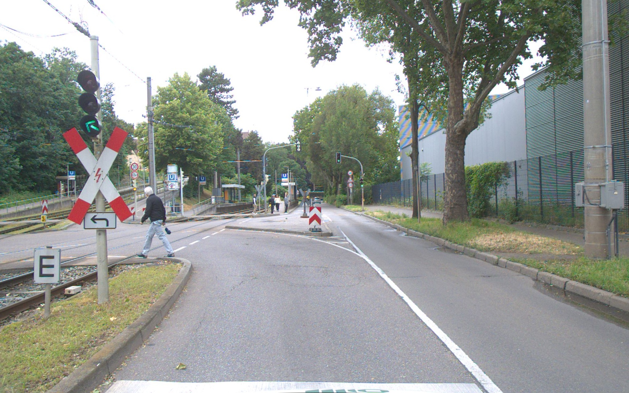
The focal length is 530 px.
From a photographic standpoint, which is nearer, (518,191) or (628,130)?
(628,130)

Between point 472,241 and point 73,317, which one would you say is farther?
point 472,241

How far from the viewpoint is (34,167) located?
68.5 m

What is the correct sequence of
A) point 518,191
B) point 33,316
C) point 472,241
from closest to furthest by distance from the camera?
point 33,316, point 472,241, point 518,191

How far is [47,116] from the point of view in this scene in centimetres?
7026

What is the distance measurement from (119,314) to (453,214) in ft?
48.1

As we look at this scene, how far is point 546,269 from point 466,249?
16.3 feet

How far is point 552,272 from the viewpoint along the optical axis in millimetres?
10050

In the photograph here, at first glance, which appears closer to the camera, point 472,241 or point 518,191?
point 472,241

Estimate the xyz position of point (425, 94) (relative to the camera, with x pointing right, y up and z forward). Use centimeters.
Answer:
(469, 420, 2353)

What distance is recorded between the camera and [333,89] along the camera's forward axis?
75858 mm

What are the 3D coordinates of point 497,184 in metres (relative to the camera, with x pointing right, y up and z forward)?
(8.67, 0.41, 25.74)

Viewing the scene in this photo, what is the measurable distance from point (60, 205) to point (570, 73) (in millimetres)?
58839

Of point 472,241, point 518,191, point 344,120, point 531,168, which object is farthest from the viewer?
point 344,120

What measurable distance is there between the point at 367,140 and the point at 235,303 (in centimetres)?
6585

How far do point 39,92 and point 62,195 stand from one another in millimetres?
16164

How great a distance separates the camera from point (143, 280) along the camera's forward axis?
894cm

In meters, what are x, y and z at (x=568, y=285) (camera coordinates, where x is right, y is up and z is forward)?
(4.37, -1.54, 9.29)

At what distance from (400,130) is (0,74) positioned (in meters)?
49.2

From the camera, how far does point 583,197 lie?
11.1 meters

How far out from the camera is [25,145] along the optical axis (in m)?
62.0

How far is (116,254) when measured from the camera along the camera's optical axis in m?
14.6

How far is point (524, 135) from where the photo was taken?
100 ft
